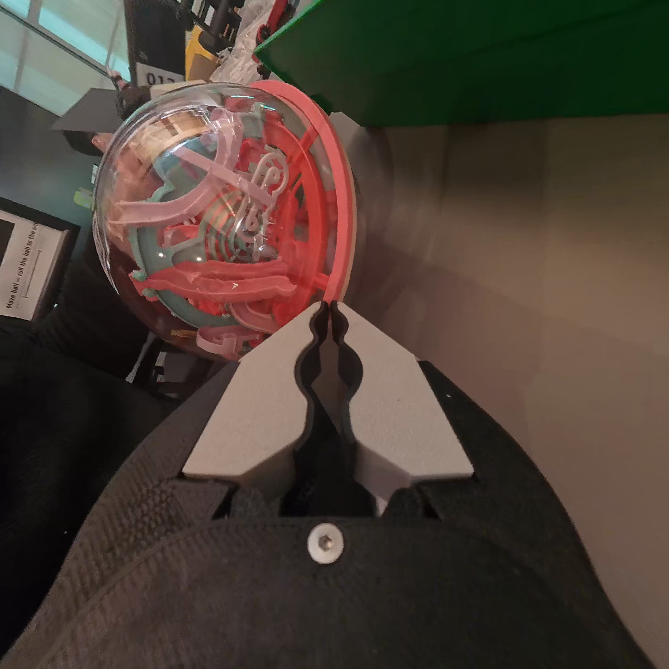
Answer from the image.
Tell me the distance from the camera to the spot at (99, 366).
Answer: Roughly 0.347 metres from the viewpoint.
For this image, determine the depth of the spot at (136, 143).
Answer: 0.138 metres, roughly.
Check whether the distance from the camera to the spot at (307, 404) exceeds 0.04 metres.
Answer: Yes
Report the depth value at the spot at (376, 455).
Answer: Roughly 0.068 metres.
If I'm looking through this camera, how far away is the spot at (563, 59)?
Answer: It's 0.108 metres away.
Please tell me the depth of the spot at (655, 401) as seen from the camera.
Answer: Its depth is about 0.097 metres.
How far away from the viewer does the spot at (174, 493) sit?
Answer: Depth: 0.059 metres.
